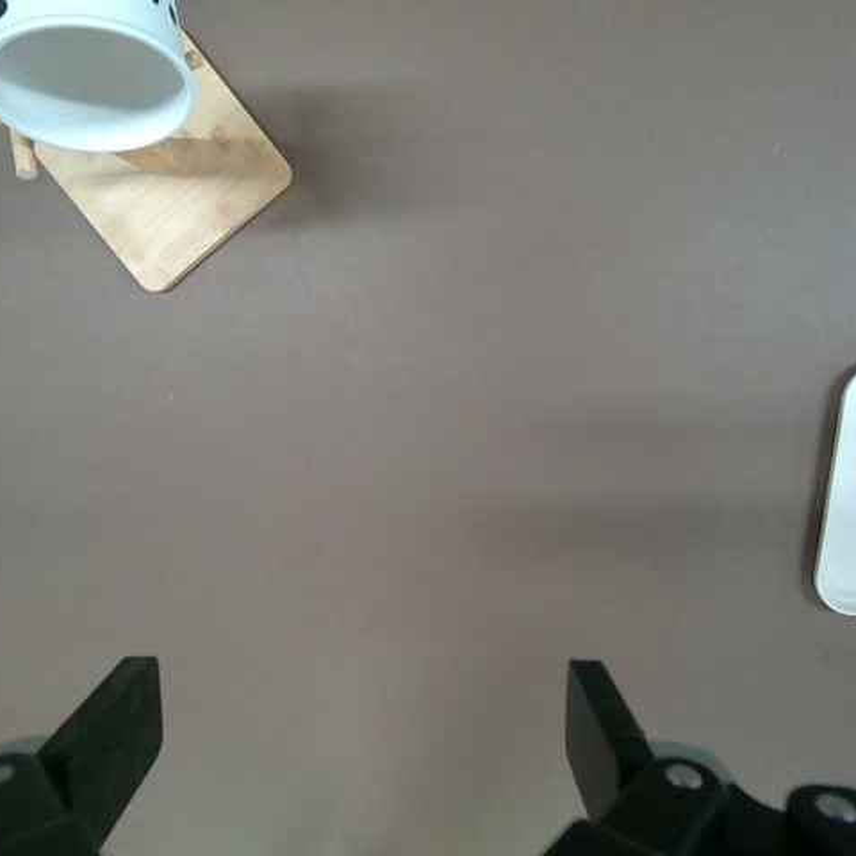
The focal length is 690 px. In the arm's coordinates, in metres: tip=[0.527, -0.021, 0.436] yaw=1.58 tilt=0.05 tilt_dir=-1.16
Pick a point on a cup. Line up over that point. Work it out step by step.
Cup: at (86, 75)
Where the gripper would land: (419, 452)
Gap right in the picture ≈ -0.145 m
Gap up in the picture ≈ 0.216 m
Picture right, in the arm's axes = (cos(yaw), sin(yaw)) = (cos(1.58), sin(1.58)) = (-0.009, 1.000)
Picture up, in the arm's axes = (-sin(yaw), cos(yaw)) = (-1.000, -0.009)
Move = gap right × picture right + gap up × picture up = -0.145 × (-0.009, 1.000) + 0.216 × (-1.000, -0.009) = (-0.215, -0.147) m
Goal = tip + move = (0.527, -0.021) + (-0.215, -0.147) = (0.312, -0.168) m
Distance to move = √((-0.215)² + (-0.147)²) = 0.260 m
Lined up before the move (within 0.02 m)? 0.260 ≥ 0.02, so no
